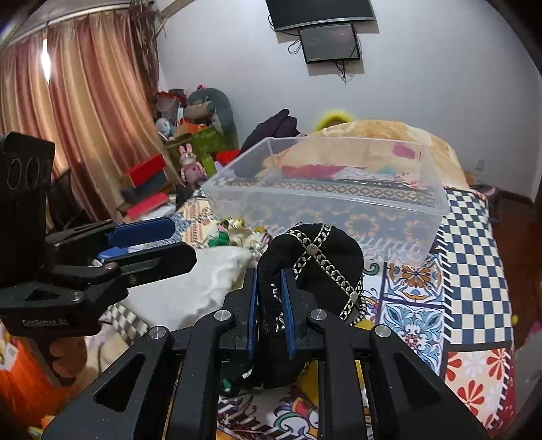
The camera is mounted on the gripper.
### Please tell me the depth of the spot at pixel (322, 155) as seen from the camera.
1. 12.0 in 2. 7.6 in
1

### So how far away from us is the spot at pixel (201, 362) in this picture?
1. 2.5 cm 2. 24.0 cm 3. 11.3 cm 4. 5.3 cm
4

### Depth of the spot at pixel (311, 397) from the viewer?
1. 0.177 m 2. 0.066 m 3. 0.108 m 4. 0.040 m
3

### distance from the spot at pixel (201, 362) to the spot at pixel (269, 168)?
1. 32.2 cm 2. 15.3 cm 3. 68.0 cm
1

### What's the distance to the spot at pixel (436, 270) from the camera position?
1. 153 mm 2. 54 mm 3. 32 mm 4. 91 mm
1

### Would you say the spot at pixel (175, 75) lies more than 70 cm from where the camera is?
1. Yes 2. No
1

